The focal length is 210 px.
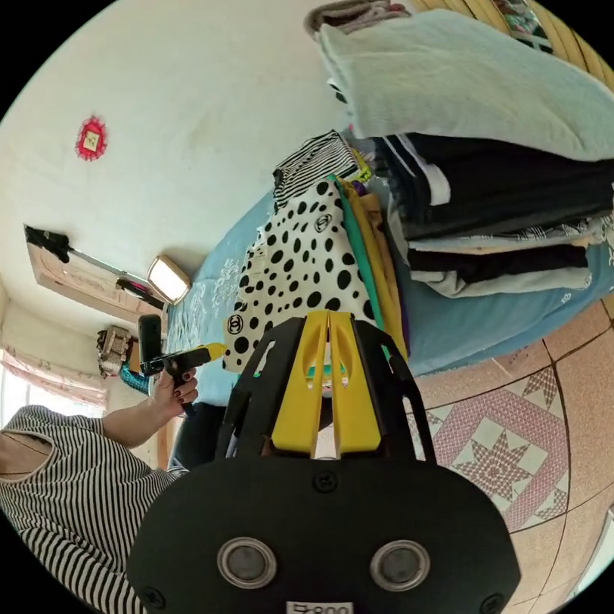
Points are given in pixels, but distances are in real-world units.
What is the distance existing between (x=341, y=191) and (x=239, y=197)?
0.824 metres

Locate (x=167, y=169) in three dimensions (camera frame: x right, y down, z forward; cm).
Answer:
(-67.4, -65.7, 76.8)

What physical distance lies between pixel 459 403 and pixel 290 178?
919 mm

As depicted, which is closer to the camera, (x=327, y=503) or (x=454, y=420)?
(x=327, y=503)

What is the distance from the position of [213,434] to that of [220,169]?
111.1 centimetres

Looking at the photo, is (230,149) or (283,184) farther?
(230,149)

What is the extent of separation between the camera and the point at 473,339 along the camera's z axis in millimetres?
237

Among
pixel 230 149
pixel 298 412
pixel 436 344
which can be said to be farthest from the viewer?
pixel 230 149

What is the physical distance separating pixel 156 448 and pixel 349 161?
11.994 ft

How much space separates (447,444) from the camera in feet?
1.709

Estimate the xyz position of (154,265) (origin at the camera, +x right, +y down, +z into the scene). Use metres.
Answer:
(-1.038, -0.292, 1.226)

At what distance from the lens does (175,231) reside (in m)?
1.090

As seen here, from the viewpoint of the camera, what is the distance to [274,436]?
0.059m

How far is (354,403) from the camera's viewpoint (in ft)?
0.224

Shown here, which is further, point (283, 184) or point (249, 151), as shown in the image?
point (249, 151)

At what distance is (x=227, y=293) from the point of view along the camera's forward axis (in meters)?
0.860

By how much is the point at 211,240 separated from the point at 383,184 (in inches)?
41.82

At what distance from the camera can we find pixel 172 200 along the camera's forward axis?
3.005 feet

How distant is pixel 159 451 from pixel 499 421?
3620 millimetres

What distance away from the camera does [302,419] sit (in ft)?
0.211

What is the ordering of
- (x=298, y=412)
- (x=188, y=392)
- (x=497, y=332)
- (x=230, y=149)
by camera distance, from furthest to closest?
(x=230, y=149), (x=188, y=392), (x=497, y=332), (x=298, y=412)

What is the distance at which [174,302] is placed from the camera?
4.730ft

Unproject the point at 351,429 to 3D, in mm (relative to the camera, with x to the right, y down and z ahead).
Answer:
(14, 39, 60)
